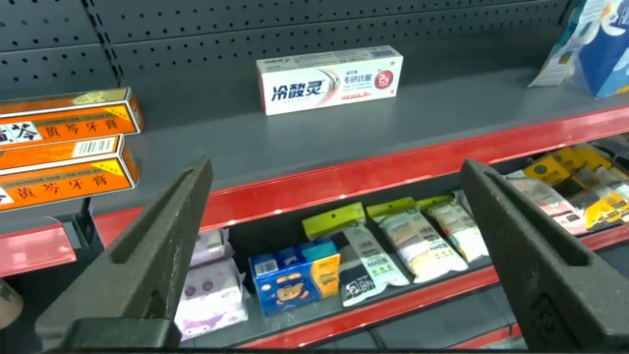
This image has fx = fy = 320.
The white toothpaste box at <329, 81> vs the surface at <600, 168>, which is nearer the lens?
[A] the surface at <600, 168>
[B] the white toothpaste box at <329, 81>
B
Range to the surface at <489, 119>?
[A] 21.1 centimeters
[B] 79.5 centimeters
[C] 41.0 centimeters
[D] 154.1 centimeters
C
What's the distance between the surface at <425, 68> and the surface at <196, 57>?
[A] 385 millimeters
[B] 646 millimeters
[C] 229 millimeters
A
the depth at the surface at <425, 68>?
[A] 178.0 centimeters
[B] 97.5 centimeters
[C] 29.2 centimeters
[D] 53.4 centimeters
D
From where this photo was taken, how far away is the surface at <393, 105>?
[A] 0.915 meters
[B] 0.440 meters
B
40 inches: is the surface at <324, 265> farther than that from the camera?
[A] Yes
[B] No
B
